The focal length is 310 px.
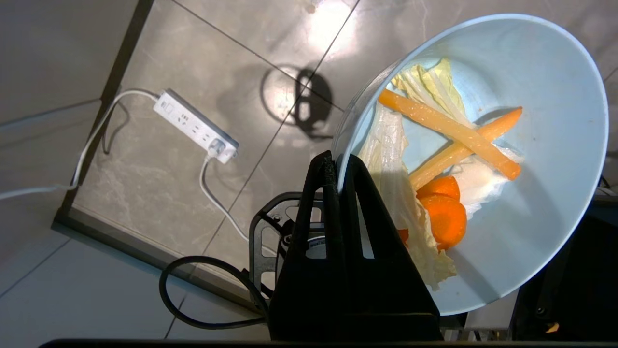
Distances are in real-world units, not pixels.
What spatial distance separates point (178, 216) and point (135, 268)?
6.76 inches

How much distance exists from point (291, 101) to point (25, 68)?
1.567ft

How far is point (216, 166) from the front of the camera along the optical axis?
82.0 centimetres

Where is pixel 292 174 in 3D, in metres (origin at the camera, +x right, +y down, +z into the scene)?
(-0.047, -0.013, 0.832)

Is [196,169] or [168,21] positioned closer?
[168,21]

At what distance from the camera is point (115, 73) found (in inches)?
28.33

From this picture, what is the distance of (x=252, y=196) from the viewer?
85.6cm

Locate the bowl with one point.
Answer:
(547, 154)

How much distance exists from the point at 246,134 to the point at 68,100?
358mm

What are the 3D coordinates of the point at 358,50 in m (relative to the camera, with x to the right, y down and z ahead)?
(0.108, -0.291, 0.714)

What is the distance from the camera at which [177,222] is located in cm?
88.8

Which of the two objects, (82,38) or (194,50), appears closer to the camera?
(82,38)

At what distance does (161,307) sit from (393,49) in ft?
2.74

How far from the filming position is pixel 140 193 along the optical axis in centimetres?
85.0

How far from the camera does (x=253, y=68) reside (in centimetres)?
72.5

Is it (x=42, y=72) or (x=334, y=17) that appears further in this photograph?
(x=334, y=17)

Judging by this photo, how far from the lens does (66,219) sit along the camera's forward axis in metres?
0.87

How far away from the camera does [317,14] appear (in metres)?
0.68
